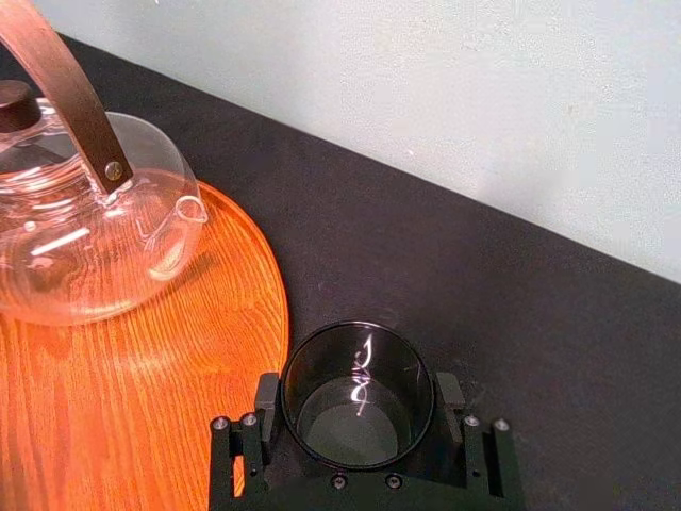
Looking through the camera, pixel (310, 325) is about 10.3 inches away.
Measured from the camera, the farther of pixel (330, 163) and pixel (398, 266) is pixel (330, 163).
Between pixel (463, 171) and pixel (147, 243), the lens is nearest to pixel (147, 243).
The estimated distance from pixel (398, 266) to pixel (330, 163) is 5.0 inches.
The z-distance from the camera to pixel (310, 214) is 12.8 inches.
The camera sees pixel (663, 287) at a depth of 10.8 inches.
The Euclidean distance from pixel (147, 243) to pixel (310, 214) measures 5.0 inches.
